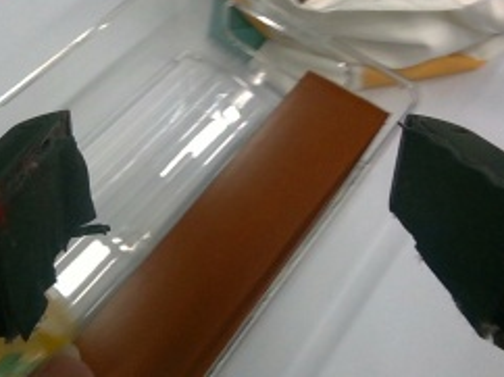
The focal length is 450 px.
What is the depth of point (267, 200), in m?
0.203
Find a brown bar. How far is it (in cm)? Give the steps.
Location: (161, 330)
Edges: (193, 202), (275, 274)
Apparent span = √((275 - 193)² + (274 - 202)²) = 109 px
Real span ≈ 4.6 cm
Distance from the camera = focal length · real span / apparent span = 450 · 4.6 / 109 = 19.0 cm
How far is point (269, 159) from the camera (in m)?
0.215
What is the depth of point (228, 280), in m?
0.185
